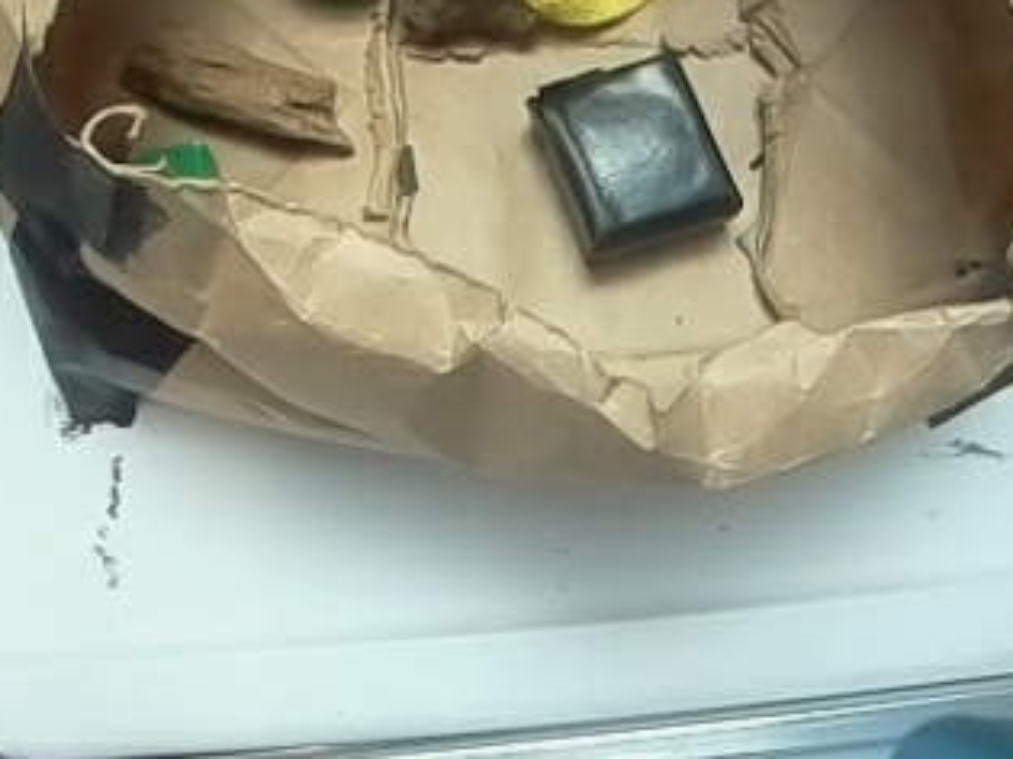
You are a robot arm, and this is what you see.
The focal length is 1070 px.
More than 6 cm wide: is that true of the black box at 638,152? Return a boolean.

false

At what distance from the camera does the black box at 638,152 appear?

That's 26.6 cm.

